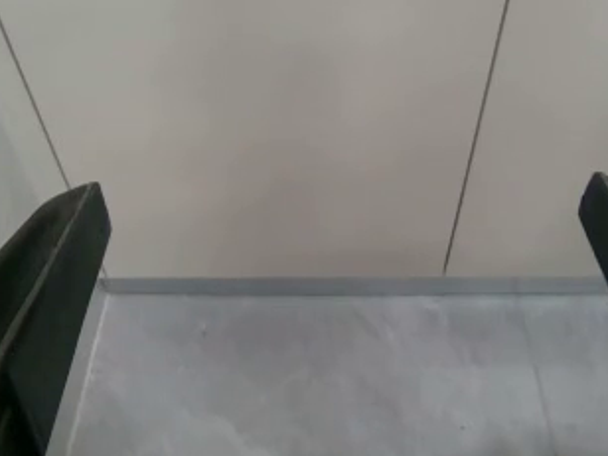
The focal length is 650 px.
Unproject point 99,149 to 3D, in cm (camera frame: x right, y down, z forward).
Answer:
(-18.7, -7.2, 58.9)

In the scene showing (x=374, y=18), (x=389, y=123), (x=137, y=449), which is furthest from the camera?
(x=137, y=449)

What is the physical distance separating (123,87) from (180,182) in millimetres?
116

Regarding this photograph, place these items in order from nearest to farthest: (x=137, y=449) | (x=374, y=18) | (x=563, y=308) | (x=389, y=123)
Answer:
(x=374, y=18) < (x=389, y=123) < (x=137, y=449) < (x=563, y=308)

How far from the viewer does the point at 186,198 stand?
0.641 meters

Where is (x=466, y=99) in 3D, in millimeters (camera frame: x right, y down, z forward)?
(141, -111, 561)

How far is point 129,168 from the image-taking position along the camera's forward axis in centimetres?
60.8

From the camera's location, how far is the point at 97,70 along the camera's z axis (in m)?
0.527

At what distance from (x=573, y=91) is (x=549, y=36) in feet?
0.213

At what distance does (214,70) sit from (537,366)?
534 mm

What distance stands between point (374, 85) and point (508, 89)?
0.116 metres

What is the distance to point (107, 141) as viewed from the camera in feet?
1.912

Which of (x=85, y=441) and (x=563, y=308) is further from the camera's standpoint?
(x=563, y=308)

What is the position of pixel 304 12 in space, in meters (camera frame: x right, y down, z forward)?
(0.000, -0.165, 0.495)

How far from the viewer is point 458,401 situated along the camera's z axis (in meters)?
0.758

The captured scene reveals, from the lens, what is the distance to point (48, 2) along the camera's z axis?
1.580ft

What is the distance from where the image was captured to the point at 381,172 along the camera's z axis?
2.047 feet

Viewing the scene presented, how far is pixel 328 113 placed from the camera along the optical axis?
1.863 feet

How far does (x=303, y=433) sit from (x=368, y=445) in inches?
2.92

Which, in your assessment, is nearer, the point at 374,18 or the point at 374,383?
the point at 374,18

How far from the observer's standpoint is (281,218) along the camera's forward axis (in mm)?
668

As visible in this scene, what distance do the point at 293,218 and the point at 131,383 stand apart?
0.931 feet

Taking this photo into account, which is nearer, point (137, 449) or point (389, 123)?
point (389, 123)
